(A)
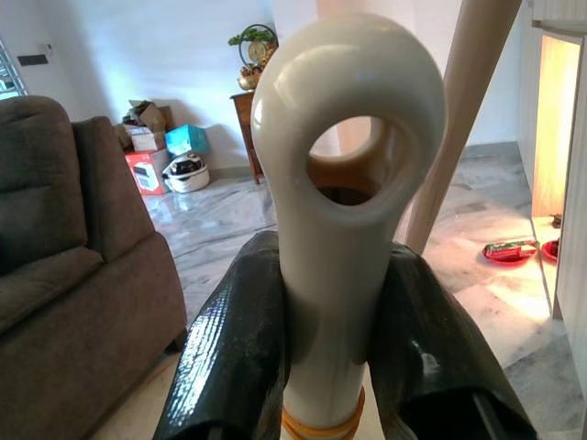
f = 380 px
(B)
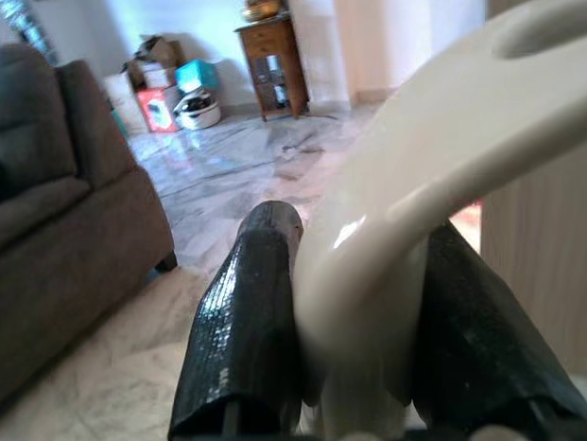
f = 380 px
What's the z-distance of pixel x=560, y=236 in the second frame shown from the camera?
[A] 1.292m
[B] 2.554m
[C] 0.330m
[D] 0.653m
D
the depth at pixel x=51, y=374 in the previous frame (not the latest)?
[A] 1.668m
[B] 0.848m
B
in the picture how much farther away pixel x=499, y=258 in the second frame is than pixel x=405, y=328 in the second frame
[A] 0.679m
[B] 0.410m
A
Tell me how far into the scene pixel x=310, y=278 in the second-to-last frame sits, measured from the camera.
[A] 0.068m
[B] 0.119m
A
